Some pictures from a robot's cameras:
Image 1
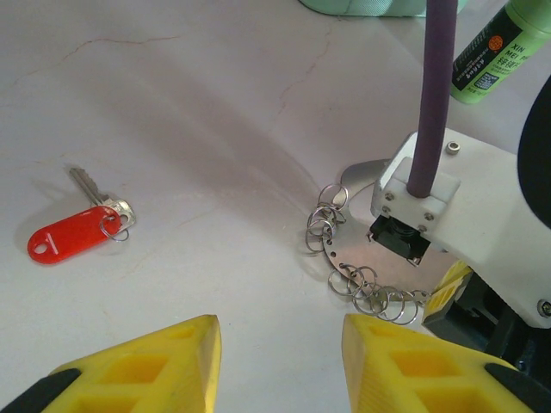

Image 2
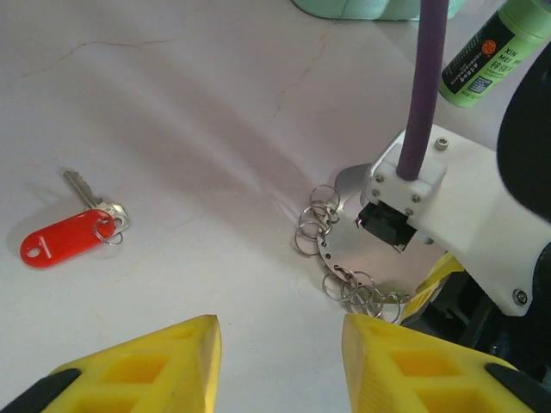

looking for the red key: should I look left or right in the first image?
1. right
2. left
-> 2.
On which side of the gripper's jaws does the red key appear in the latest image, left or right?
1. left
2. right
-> 1.
